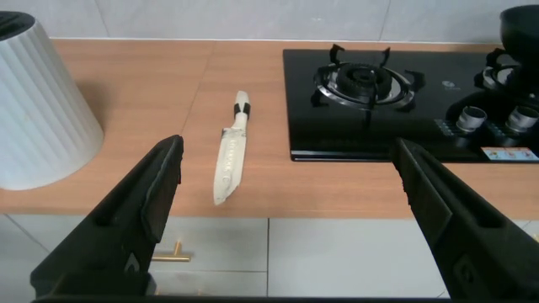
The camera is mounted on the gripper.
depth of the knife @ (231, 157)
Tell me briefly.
Looks like 410 millimetres.
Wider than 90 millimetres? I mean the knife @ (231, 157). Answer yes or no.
No.
